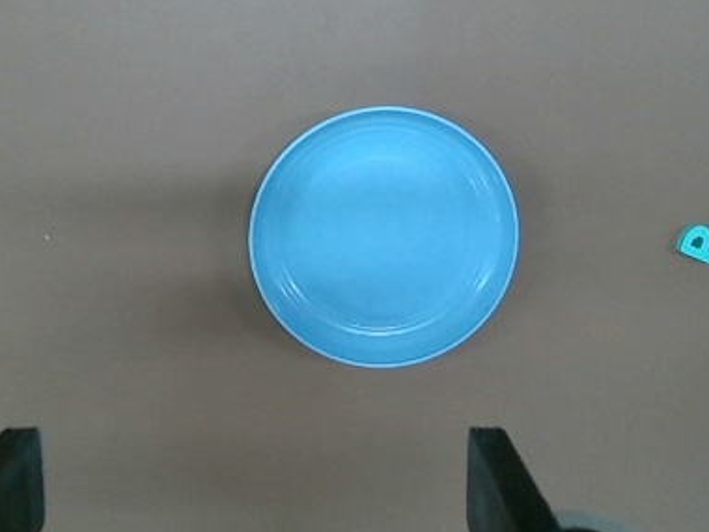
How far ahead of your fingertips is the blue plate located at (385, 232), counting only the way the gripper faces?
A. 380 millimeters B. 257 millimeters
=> A
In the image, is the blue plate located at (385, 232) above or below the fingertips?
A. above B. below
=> A
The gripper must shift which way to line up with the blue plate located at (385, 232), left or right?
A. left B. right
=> B
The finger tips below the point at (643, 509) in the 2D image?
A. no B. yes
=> A
